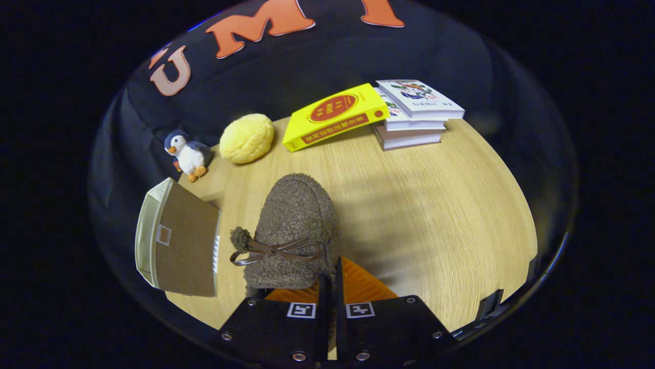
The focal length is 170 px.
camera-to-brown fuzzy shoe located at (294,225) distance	139 mm
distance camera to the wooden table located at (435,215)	258 mm
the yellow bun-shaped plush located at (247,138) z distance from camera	371 mm
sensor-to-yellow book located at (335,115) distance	357 mm
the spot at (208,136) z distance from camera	664 mm
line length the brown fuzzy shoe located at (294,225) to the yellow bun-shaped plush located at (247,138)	351 mm
